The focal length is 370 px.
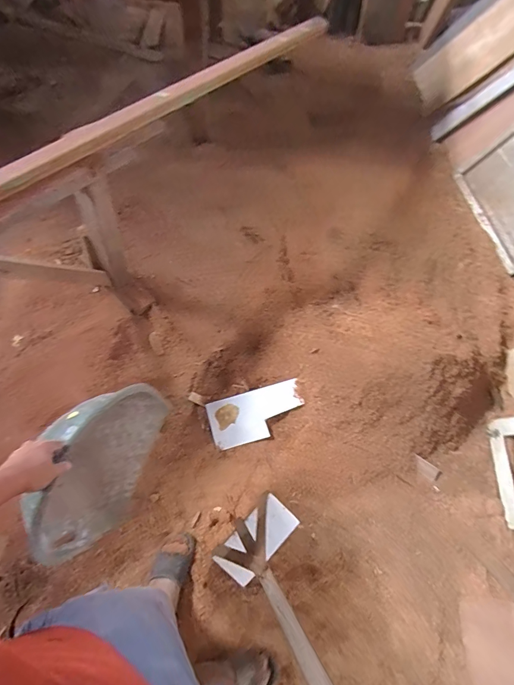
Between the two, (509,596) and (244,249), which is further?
(244,249)

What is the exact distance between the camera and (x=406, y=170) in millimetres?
2017

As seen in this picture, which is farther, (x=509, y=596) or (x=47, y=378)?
(x=47, y=378)

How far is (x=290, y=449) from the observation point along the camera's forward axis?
1.419 m

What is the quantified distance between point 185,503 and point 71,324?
0.885 m

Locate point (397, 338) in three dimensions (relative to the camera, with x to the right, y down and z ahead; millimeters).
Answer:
(542, -16, 1432)

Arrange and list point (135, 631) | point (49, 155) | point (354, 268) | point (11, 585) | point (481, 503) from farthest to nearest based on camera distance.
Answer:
1. point (354, 268)
2. point (481, 503)
3. point (11, 585)
4. point (49, 155)
5. point (135, 631)

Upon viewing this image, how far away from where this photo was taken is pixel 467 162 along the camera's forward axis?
1856 millimetres

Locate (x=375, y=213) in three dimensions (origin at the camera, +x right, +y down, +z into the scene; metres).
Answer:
(0.612, -0.664, 1.920)

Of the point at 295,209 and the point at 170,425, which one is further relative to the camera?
the point at 295,209

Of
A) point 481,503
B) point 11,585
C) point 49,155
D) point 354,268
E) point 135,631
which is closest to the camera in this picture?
point 135,631

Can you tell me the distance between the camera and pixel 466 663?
115.4cm

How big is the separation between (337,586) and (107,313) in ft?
4.488

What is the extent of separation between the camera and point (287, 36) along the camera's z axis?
1351 mm

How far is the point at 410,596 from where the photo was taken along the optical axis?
1.243 metres

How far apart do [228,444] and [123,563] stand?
1.696ft

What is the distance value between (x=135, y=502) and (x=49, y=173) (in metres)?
1.083

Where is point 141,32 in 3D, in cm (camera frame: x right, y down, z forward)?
(-66.6, -179.2, 214.9)

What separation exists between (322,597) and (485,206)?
5.964 ft

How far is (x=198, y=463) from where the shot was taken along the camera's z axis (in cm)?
139.4

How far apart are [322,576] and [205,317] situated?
1091mm

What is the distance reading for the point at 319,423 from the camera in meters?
1.404

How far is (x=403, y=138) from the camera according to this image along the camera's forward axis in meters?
2.082
